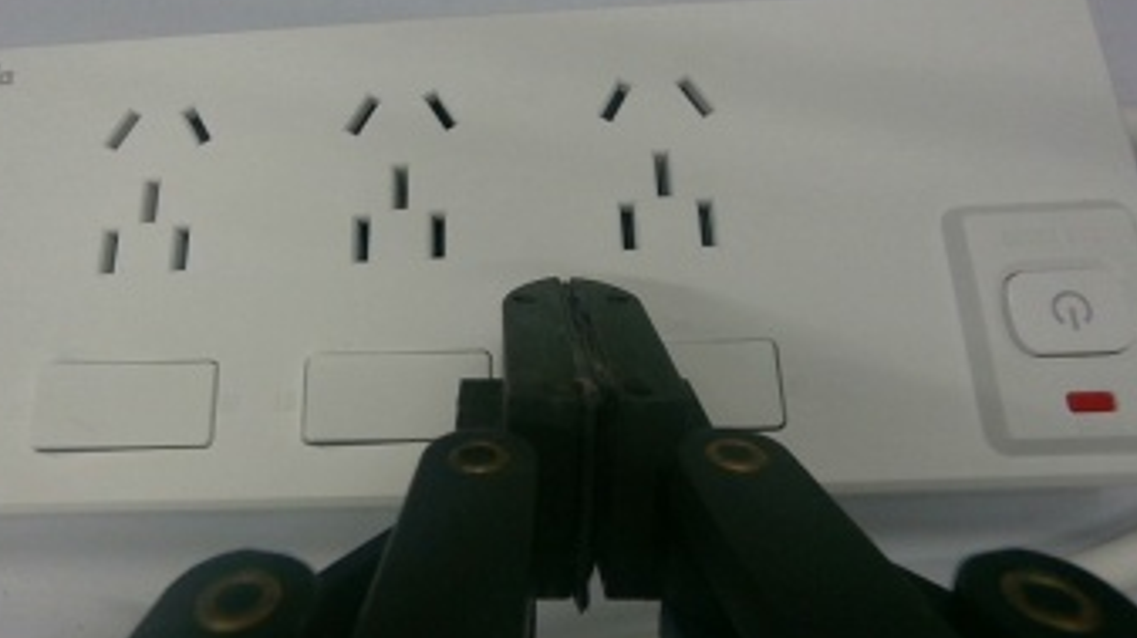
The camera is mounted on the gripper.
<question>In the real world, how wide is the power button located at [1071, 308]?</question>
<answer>around 1.7 centimeters</answer>
